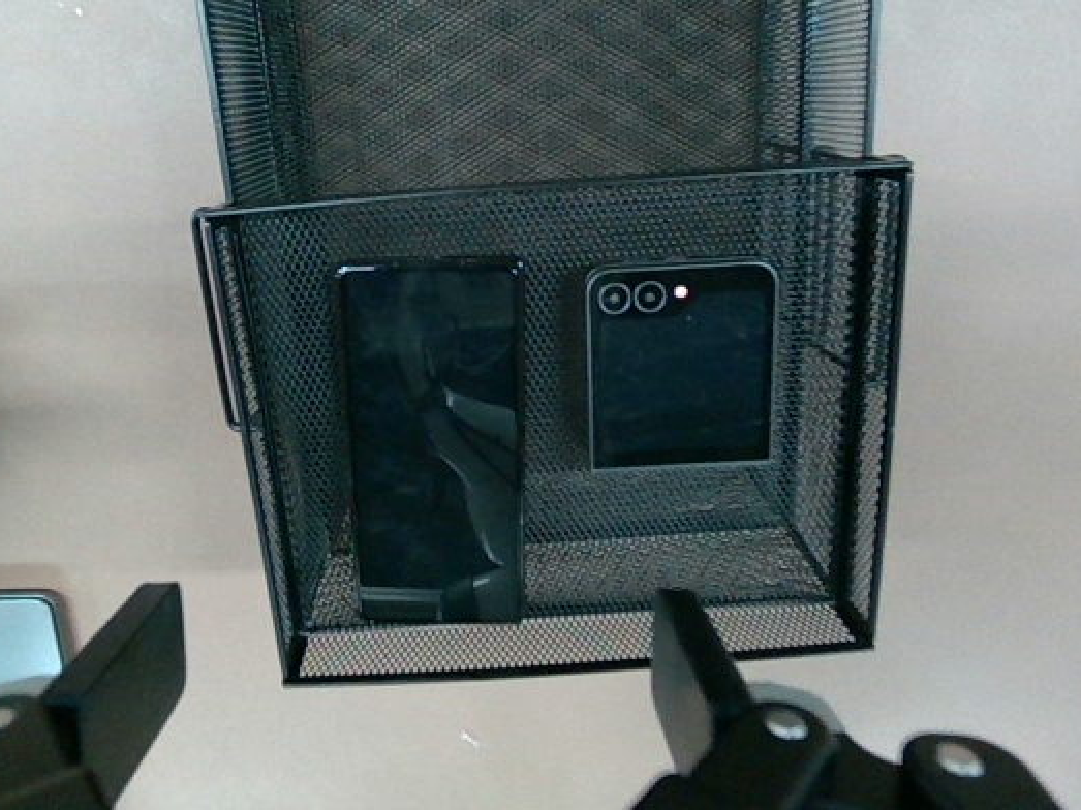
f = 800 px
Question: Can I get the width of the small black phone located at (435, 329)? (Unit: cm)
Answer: 6.8 centimeters.

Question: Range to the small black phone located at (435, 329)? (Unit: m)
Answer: 0.305 meters.

